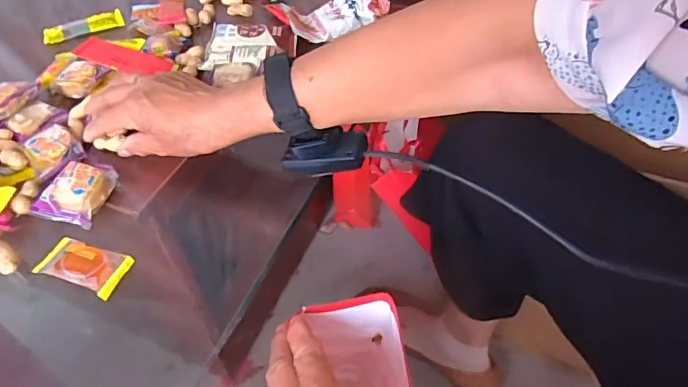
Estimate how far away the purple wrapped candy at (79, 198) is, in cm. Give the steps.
Opposite edges: (30, 212), (116, 173)
Actual size ≈ 8.0 cm
Size in pixels = √((116 - 30)² + (212 - 173)²) = 94 px
Focal length ≈ 500 px
Distance from the camera = focal length · actual size / size in pixels = 500 · 8.0 / 94 = 42.6 cm
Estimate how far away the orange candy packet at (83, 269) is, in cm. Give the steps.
Opposite edges: (32, 272), (134, 260)
Actual size ≈ 7.8 cm
Size in pixels = √((134 - 32)² + (272 - 260)²) = 103 px
Distance from the camera = focal length · actual size / size in pixels = 500 · 7.8 / 103 = 37.9 cm
